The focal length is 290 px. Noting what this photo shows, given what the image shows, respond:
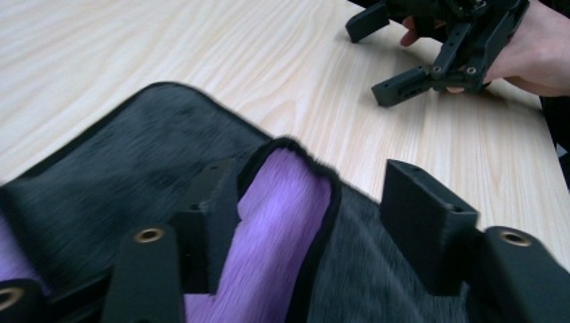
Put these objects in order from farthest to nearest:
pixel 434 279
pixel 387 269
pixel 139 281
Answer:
pixel 387 269, pixel 434 279, pixel 139 281

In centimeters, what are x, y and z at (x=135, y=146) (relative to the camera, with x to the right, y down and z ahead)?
(-8.3, -0.8, 16.3)

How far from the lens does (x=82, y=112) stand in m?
0.17

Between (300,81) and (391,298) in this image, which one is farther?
(300,81)

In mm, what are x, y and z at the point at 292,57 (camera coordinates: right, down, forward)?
(8, -92, 259)

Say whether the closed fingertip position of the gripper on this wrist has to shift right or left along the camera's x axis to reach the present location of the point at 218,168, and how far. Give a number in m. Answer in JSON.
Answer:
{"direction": "left", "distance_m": 0.031}

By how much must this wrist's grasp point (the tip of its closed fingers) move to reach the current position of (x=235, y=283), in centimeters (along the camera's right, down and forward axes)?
(-3.2, 4.8, 1.8)

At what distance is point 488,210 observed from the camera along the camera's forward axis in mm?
205

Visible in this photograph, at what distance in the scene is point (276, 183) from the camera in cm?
16.9

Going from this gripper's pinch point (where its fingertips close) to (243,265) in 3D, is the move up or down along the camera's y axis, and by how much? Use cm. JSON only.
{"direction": "down", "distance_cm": 4.2}

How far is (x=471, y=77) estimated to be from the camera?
0.660 feet

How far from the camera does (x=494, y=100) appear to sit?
29.7cm

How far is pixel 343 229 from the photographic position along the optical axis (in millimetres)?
162

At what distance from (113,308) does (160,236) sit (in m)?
0.02

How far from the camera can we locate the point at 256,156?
0.582ft

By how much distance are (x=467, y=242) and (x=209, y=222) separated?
0.206 feet

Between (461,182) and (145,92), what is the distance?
0.760 ft

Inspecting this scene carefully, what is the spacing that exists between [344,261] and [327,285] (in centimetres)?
1.7

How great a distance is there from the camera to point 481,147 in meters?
0.25

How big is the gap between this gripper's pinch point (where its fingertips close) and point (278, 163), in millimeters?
68

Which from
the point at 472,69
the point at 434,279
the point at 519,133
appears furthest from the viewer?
the point at 519,133

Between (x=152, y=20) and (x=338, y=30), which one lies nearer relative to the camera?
(x=152, y=20)

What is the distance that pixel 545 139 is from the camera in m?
0.28

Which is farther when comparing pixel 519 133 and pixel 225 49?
pixel 519 133

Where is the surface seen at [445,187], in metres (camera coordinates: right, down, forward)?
(0.044, 0.007, 0.079)

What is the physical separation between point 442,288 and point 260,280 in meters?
0.08
